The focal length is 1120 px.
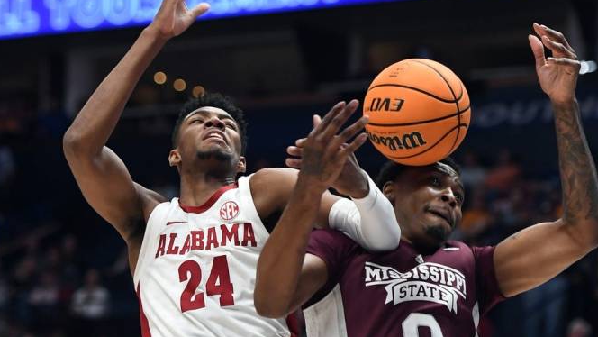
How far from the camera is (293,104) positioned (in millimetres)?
19115

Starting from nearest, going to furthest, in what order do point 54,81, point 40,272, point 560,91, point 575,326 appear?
point 560,91 < point 575,326 < point 40,272 < point 54,81

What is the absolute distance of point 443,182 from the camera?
4851 mm

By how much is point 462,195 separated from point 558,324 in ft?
23.6

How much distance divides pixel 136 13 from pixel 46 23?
5.78 ft

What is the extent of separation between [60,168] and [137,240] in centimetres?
1472

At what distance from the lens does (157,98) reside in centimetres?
2155

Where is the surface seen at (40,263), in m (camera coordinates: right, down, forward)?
(-3.82, 1.41, 16.57)

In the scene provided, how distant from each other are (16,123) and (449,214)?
16649mm

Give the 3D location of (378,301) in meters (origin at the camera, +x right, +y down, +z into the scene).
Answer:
(0.32, 0.54, 4.55)

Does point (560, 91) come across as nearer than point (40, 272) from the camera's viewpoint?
Yes

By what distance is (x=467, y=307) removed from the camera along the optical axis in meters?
4.68

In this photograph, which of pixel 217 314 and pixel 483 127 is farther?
pixel 483 127

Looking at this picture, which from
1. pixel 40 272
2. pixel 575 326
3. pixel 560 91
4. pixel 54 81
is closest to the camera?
pixel 560 91

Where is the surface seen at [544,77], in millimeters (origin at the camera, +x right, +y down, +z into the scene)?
(1015, -374, 4620)

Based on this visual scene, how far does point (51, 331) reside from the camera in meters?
14.4

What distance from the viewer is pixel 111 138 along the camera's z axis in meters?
19.4

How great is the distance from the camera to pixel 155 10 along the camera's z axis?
1701 centimetres

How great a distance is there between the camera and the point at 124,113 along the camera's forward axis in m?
20.2

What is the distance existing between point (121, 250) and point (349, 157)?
1311 centimetres

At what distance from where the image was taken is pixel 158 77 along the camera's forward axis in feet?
72.5

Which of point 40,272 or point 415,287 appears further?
point 40,272

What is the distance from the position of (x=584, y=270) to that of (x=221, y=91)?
36.1 feet
